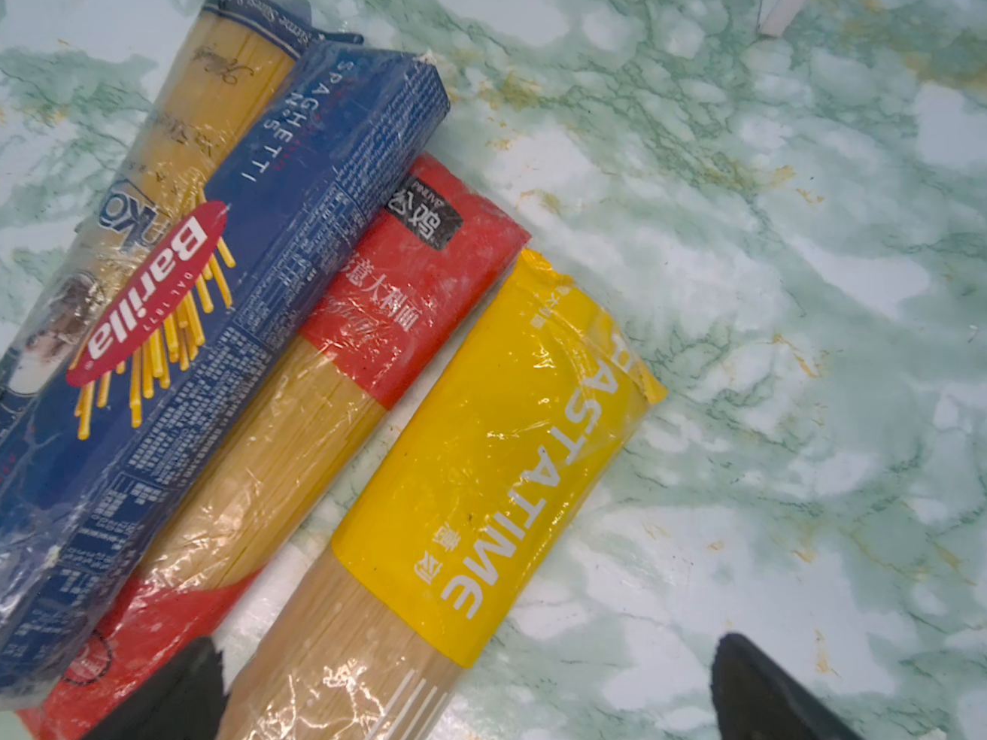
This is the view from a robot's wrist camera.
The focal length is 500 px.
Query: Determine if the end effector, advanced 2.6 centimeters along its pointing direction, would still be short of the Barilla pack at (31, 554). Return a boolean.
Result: true
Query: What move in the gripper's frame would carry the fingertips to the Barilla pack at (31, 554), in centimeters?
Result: The gripper should go 14.0 centimeters left, 3.6 centimeters down and 6.2 centimeters forward.
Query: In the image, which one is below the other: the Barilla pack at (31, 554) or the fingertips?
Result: The fingertips appear below the Barilla pack at (31, 554) in the image.
